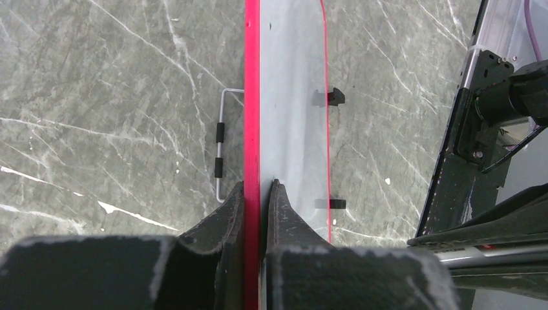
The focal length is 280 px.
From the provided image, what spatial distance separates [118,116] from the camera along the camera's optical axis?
0.349 m

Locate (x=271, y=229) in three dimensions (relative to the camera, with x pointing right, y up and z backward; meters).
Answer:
(0.000, -0.023, -0.088)

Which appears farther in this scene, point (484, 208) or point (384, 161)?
point (484, 208)

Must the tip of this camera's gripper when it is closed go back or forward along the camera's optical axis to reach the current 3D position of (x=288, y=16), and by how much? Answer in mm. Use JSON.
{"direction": "forward", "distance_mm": 33}

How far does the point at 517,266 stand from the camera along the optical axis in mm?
109

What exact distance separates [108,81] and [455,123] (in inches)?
20.61

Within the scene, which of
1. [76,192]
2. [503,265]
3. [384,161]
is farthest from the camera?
[384,161]

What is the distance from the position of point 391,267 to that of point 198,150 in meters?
0.353

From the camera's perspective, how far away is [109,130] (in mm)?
346

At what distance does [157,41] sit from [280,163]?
30.9 centimetres

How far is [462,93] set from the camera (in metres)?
0.467

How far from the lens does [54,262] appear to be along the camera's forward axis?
3.3 cm

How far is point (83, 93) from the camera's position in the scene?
0.343m

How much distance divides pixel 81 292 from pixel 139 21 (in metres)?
0.418

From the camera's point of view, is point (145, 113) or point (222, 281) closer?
point (222, 281)

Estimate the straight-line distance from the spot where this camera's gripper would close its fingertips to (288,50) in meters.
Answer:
0.094

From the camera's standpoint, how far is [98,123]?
13.53 inches

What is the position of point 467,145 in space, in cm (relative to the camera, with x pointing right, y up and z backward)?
(31.8, 1.8, -45.2)

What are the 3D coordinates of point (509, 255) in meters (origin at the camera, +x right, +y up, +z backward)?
(0.097, -0.040, -0.113)

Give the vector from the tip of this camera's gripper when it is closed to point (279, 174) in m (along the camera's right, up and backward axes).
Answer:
(0.010, 0.008, -0.004)

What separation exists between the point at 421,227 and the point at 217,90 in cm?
37.0

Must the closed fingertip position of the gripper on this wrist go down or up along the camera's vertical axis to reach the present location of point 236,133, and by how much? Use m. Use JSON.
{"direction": "up", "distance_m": 0.049}

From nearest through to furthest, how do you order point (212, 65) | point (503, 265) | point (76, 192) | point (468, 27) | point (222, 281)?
point (222, 281), point (503, 265), point (76, 192), point (212, 65), point (468, 27)

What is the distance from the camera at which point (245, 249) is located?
10.8 centimetres

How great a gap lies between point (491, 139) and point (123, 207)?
57.2cm

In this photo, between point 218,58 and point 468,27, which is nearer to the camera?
point 218,58

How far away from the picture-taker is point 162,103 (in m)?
0.363
